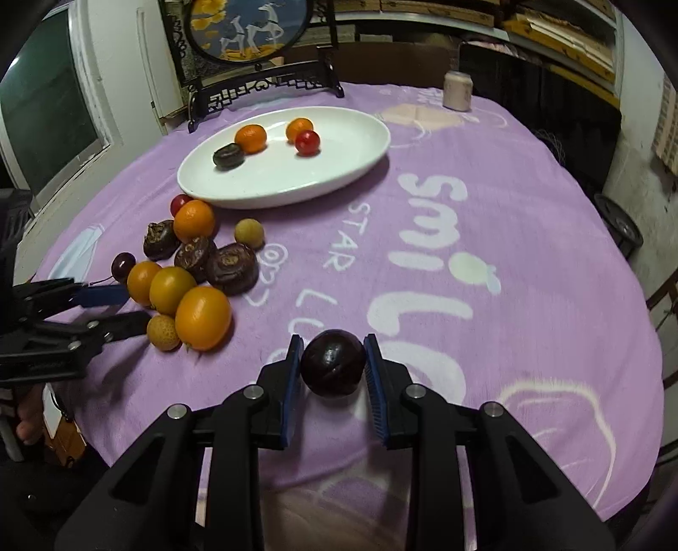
nearer the camera, the dark purple fruit located at x=332, y=363 or the small pale jar located at x=457, y=91 = the dark purple fruit
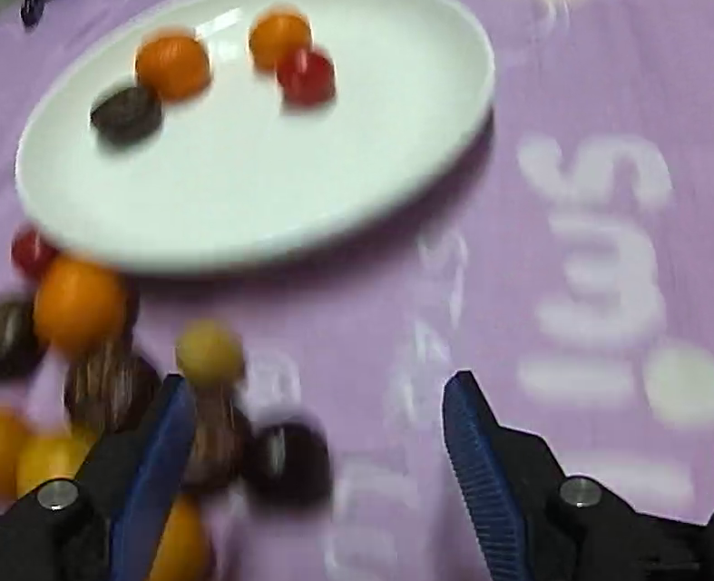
nearer the camera, point x=621, y=575 or point x=468, y=364 = point x=621, y=575
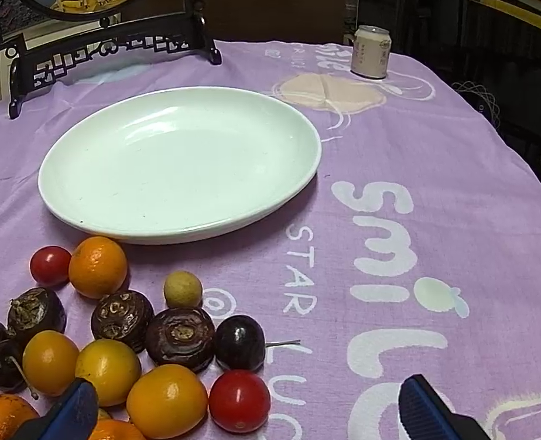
nearer the camera, the empty white plate located at x=180, y=164 or the small can located at x=372, y=51 = the empty white plate
